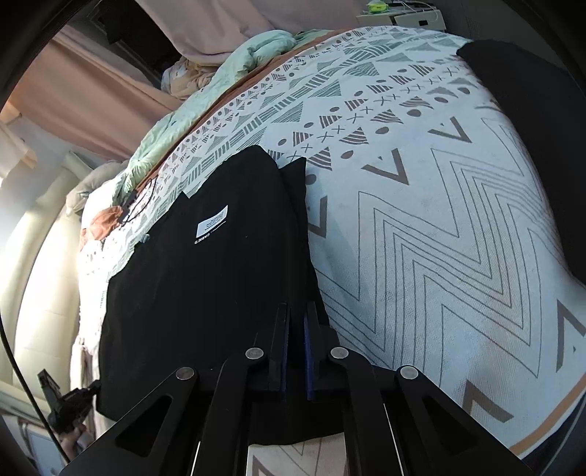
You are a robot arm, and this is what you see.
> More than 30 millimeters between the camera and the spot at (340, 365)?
yes
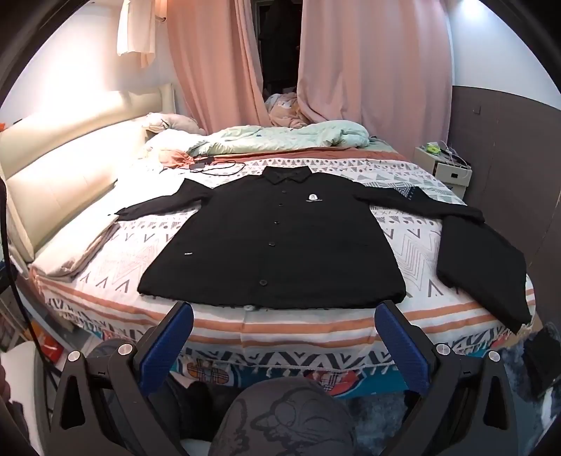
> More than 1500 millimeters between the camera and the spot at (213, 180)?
no
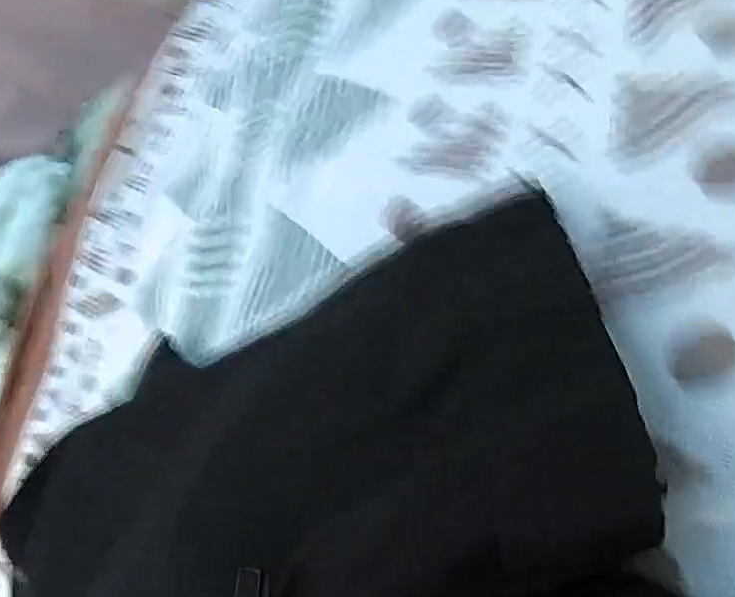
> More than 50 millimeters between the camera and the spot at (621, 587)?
yes
